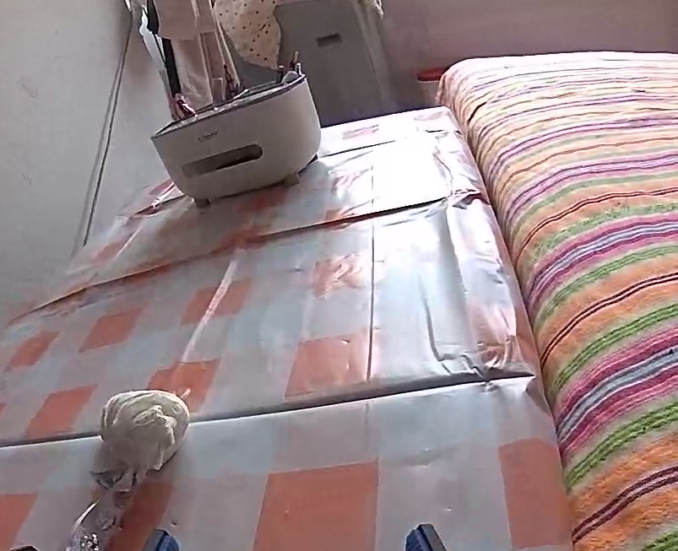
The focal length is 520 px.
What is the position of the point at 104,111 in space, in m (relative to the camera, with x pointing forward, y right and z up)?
(1.149, -0.553, 0.433)

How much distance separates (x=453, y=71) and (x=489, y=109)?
49.7 cm

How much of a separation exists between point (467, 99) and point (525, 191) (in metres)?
0.49

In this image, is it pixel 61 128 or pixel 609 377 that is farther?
pixel 61 128

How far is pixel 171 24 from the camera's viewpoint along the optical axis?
4.348 ft

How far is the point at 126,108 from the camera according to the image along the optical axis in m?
1.24

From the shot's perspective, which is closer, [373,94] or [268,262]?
[268,262]

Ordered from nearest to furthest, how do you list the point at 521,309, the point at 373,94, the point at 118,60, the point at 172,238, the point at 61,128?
the point at 521,309 < the point at 172,238 < the point at 61,128 < the point at 118,60 < the point at 373,94

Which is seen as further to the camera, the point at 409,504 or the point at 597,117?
the point at 597,117

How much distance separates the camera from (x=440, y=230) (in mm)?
424

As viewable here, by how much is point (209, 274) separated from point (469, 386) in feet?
0.96

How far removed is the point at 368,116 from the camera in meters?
1.96

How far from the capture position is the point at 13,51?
868 mm

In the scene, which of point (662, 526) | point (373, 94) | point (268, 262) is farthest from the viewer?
point (373, 94)

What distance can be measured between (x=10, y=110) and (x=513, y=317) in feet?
3.25

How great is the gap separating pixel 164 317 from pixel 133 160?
94.7 centimetres

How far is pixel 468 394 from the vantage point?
25.5cm

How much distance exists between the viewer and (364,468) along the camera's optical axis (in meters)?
0.23

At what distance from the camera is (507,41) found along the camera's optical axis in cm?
221.9

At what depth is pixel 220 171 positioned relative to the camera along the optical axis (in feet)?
2.09

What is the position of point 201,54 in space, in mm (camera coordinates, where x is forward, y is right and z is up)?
(1505, -405, 721)

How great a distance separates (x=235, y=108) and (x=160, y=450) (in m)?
0.46

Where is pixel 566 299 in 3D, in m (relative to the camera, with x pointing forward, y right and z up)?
(0.331, 0.155, -0.009)
